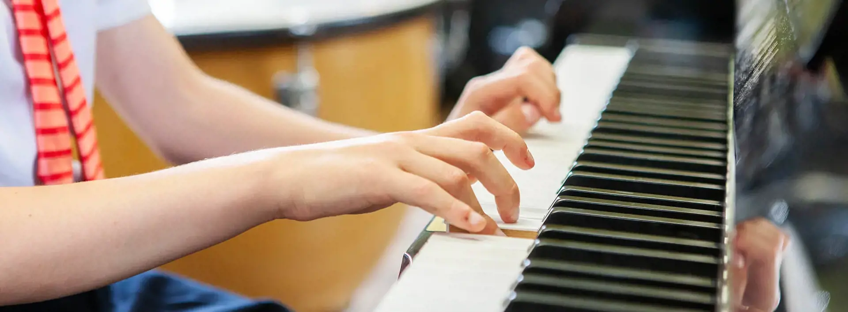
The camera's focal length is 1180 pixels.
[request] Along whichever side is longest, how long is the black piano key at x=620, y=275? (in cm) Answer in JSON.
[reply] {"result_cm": 9.2}
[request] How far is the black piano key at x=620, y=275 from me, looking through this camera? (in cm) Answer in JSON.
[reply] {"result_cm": 55.7}
